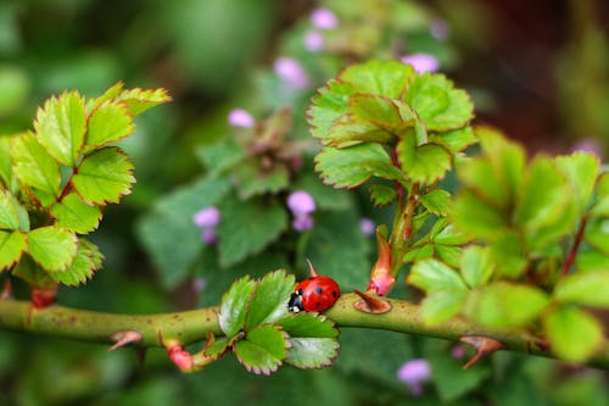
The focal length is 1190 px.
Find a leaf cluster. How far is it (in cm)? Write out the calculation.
Pixel: (389, 126)
Endpoints: (312, 132), (473, 116)
Size in the image = sqrt((473 - 312)**2 + (132 - 116)**2) = 162 px
Physical size ~ 2.0 cm
Distance from the camera = focal length * physical size / size in the image = 1190 * 2.0 / 162 = 14.7 cm
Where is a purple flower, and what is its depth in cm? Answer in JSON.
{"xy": [301, 210], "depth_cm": 20.0}
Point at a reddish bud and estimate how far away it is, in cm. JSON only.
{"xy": [381, 267], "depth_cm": 14.7}
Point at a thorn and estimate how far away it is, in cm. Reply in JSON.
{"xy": [480, 348], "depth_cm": 13.8}
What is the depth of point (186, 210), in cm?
22.1
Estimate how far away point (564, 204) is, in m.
0.124
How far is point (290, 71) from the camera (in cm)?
24.8
